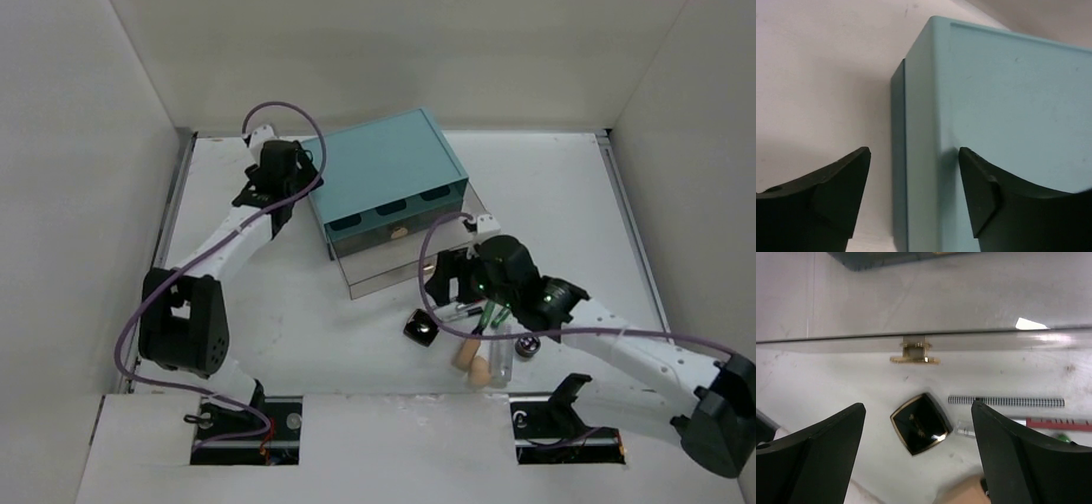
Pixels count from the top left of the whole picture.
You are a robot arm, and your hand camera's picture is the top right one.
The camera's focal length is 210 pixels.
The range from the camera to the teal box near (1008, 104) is 7 in.
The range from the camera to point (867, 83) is 12 in.
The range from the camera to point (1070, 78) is 8 in.
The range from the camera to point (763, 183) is 10 in.
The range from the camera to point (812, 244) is 3 in.
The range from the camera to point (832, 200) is 3 in.
